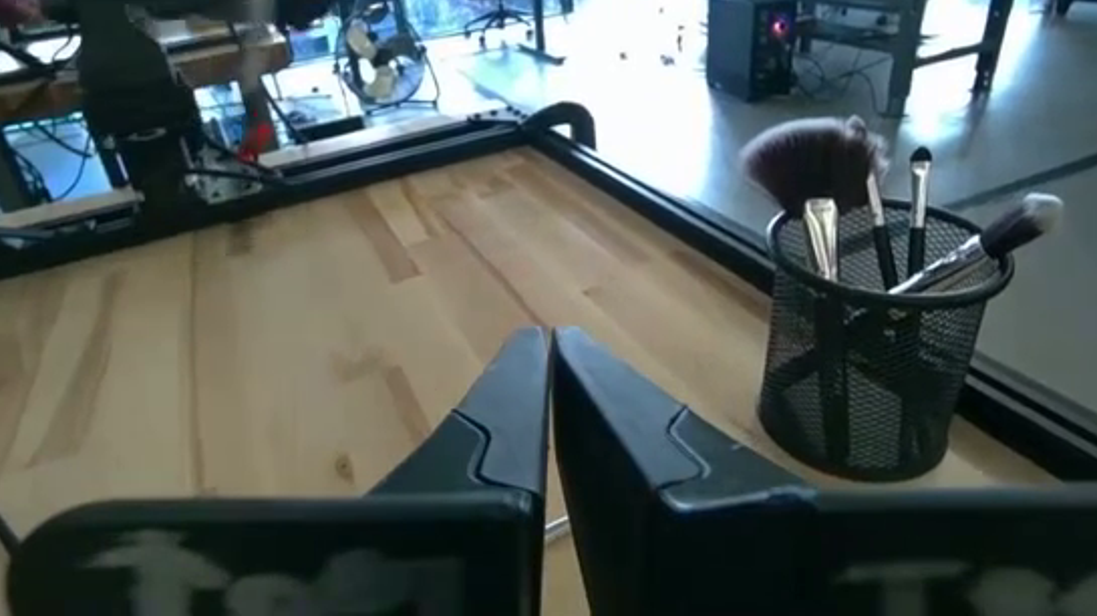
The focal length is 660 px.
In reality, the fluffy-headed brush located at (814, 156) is 0.036 m wide.
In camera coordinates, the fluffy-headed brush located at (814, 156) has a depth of 0.302 m.
